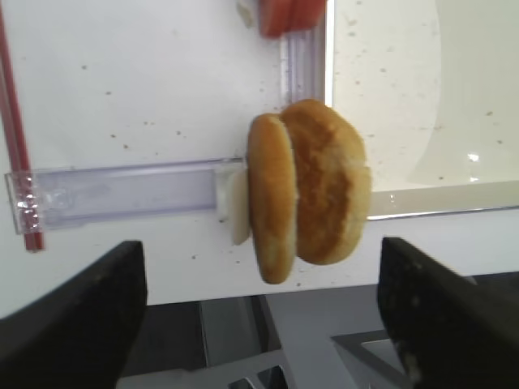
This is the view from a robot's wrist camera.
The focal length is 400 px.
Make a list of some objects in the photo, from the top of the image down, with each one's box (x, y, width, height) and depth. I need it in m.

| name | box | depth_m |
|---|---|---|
| beige tray | [325, 0, 194, 219] | 0.251 |
| red stick | [0, 2, 44, 249] | 0.232 |
| clear plastic strip | [281, 23, 45, 82] | 0.239 |
| bread bun | [280, 100, 91, 165] | 0.185 |
| bread bun | [247, 114, 51, 170] | 0.168 |
| clear plastic strip | [6, 158, 238, 75] | 0.247 |

